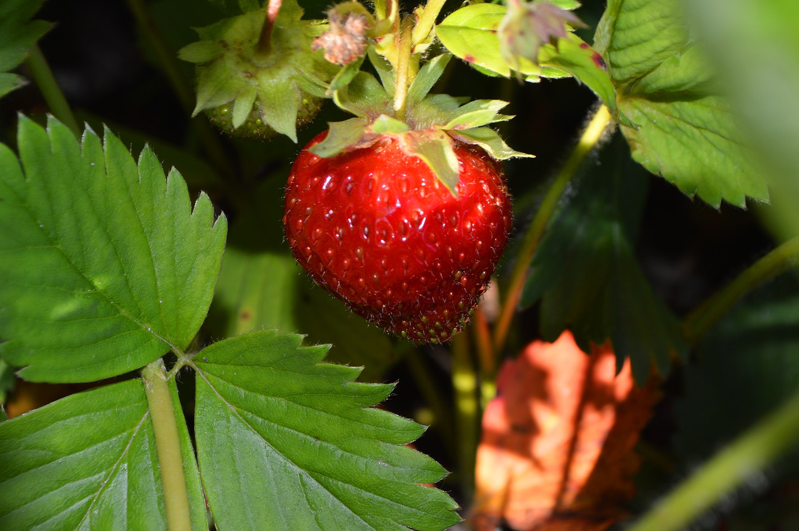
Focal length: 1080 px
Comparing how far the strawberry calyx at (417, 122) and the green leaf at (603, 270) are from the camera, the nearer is the strawberry calyx.
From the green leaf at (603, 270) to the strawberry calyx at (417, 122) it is 0.061m.
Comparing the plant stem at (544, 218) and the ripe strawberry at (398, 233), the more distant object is the plant stem.
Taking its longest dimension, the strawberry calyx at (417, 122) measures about 0.024m.
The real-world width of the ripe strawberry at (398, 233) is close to 0.026m.
